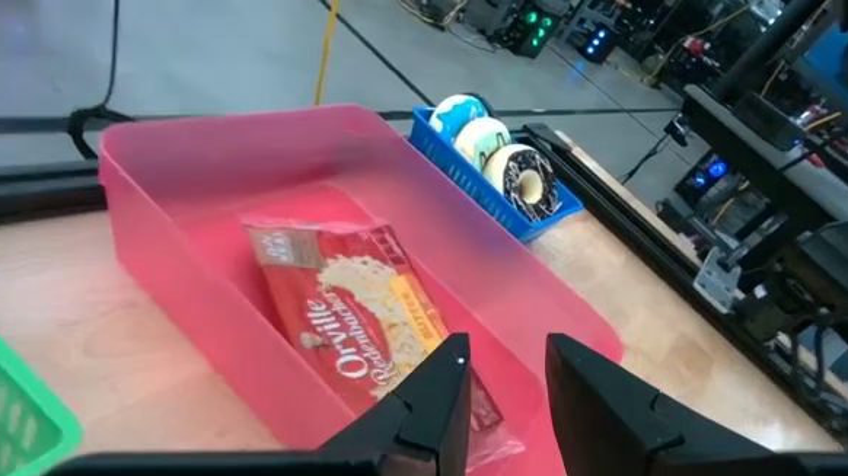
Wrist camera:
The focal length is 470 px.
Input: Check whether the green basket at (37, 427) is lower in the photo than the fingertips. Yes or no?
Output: Yes.
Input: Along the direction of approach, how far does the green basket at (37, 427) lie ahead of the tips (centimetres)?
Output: Estimated 2.3 centimetres.
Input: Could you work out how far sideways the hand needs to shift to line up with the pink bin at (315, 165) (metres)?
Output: Around 0.120 metres to the left.
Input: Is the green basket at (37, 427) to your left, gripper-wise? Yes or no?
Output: yes
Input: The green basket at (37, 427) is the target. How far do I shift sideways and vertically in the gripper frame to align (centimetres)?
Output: It's 14.3 centimetres to the left and 4.1 centimetres down.
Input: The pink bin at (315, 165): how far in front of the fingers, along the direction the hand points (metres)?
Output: Around 0.257 metres forward.
